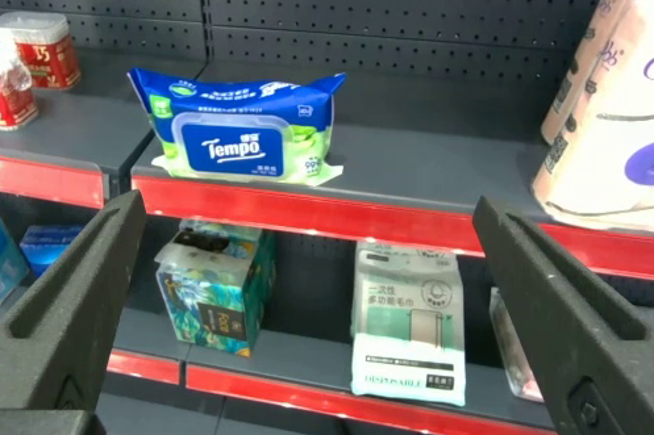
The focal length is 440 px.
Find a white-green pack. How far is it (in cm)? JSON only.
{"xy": [407, 321], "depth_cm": 69.7}
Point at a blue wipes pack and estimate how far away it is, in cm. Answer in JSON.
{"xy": [244, 130], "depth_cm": 38.6}
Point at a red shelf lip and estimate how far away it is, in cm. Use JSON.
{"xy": [67, 185], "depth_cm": 45.5}
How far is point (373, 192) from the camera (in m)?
0.425
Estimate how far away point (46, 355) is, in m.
0.075
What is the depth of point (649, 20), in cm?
29.7
